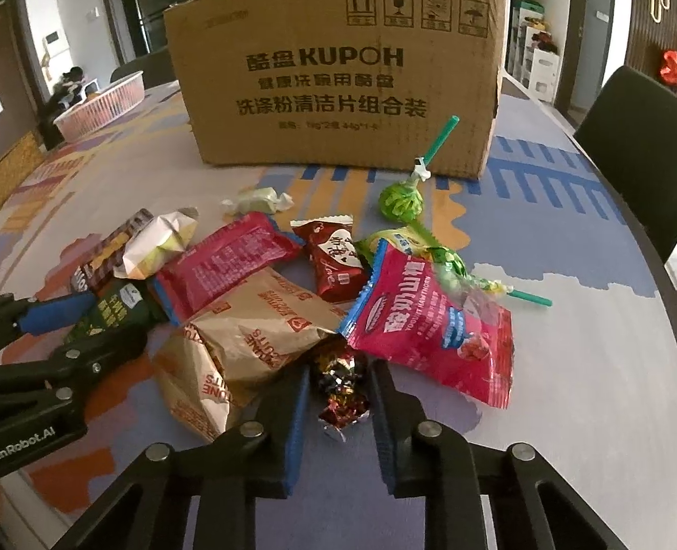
Operator: Give the depth of the pink pack at (x=429, y=328) relative to the camera. (in inches) Return JSON.
Robot: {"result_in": 4.2}
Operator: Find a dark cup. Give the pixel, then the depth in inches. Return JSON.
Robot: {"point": null, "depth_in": null}
Operator: In three-dimensional space, how far apart are the point at (x=319, y=90) and the point at (x=580, y=288) (inches)? Return JSON.
Robot: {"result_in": 7.9}
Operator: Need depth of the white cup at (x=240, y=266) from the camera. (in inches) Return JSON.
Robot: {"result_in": null}
Operator: closer to camera: the pink basket or the point at (x=392, y=476)? Return JSON.
Robot: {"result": "point at (x=392, y=476)"}
Operator: Point to a green lollipop, then give the depth in inches. Return JSON.
Robot: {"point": [400, 201], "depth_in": 6.7}
Operator: Looking at this photo, is the point at (x=282, y=373) or the cardboard box at (x=334, y=81) farther from where the picture was taken? Return JSON.
Robot: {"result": "cardboard box at (x=334, y=81)"}
Operator: At what distance from the camera does the point at (x=246, y=306) appear (inches)? Return JSON.
Robot: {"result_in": 4.4}
